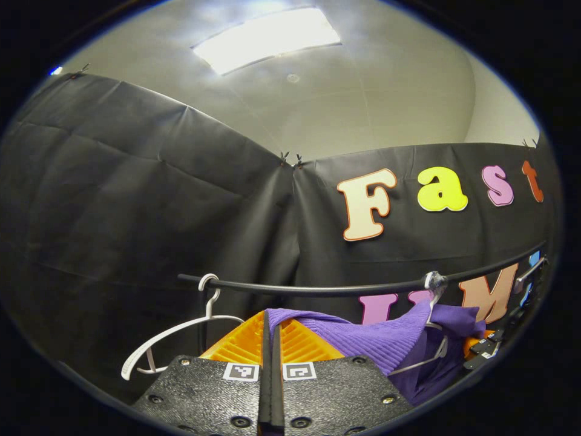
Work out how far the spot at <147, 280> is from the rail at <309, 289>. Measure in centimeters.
38.7

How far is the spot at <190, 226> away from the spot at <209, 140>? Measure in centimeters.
37.5

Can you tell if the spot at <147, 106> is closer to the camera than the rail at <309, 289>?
No

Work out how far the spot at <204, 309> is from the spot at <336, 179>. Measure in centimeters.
81.1

